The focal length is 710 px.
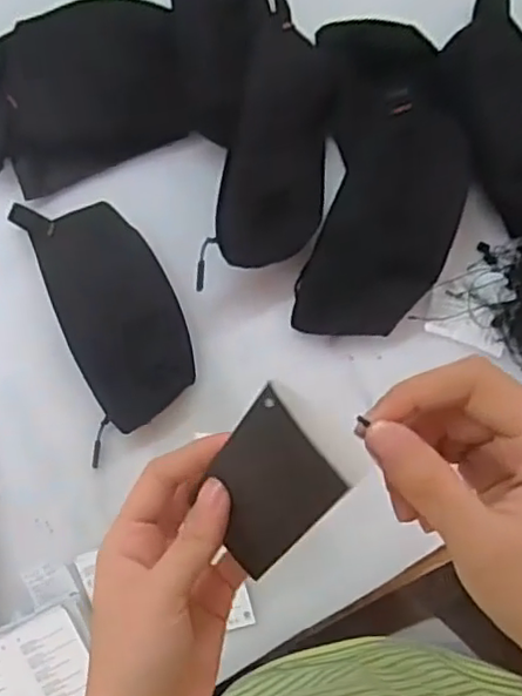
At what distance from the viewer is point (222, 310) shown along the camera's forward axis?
1.986ft

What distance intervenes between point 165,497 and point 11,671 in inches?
11.39

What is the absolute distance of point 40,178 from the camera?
63.5cm

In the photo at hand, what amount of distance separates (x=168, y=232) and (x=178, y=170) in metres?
0.061

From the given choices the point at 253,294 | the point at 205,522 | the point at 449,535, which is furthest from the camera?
the point at 253,294

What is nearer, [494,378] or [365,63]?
[494,378]

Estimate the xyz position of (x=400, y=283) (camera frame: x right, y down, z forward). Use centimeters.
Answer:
(10.8, -4.7, 61.4)

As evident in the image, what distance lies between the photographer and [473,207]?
652 millimetres

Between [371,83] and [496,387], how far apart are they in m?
0.452

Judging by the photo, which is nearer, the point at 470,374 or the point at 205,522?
the point at 470,374

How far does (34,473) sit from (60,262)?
18.0 cm

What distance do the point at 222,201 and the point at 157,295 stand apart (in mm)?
89

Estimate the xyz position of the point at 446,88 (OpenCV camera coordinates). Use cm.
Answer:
(14.0, -19.7, 63.9)

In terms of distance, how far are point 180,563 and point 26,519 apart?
1.129 feet

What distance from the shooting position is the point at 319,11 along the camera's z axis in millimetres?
787

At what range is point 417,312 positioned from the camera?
64.1 cm

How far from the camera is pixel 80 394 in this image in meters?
0.592

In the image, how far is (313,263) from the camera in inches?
24.56

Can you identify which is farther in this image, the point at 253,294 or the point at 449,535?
the point at 253,294

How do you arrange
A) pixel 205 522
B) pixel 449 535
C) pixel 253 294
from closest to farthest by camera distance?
pixel 449 535, pixel 205 522, pixel 253 294

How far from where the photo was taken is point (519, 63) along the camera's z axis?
2.184 feet

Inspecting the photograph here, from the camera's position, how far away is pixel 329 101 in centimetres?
64.4

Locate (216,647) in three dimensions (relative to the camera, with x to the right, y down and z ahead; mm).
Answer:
(-20, 137, 305)
